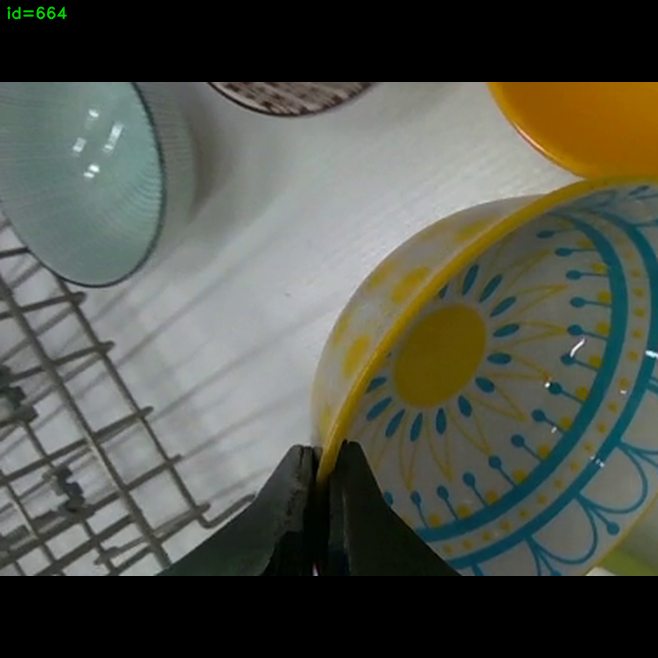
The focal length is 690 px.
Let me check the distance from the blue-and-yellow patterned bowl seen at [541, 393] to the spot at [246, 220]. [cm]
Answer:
I'd say 17.8 cm.
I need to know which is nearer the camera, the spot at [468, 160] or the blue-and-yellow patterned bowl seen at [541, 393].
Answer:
The blue-and-yellow patterned bowl seen at [541, 393], I think.
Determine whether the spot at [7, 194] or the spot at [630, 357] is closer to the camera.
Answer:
The nearer one is the spot at [630, 357].
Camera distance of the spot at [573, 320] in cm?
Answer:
About 19.3 cm from the camera.
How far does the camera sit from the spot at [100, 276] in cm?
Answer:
That's 31.8 cm.
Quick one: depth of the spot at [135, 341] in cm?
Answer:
39.1 cm from the camera.
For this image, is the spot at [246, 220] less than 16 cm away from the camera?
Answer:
no
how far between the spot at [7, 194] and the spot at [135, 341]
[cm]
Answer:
10.0 cm
